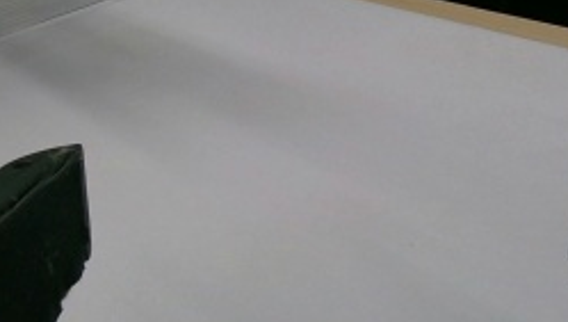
What distance separates the point at <44, 124> from the camera (metres)?
0.300 m
Depth check: which is nearer the camera, the point at <429, 151> or the point at <58, 69>?
the point at <429, 151>
Say the depth of the point at <76, 55>. I need it in metres.
0.371 m
Q: distance between the point at <477, 106> and the point at <58, 69> (metres)?
0.290 m
Depth comparison between the point at <477, 106> and the point at <90, 314>: which is farther?
the point at <477, 106>
Estimate the camera's range to the point at <457, 110>. I need it in metres.
0.299 m
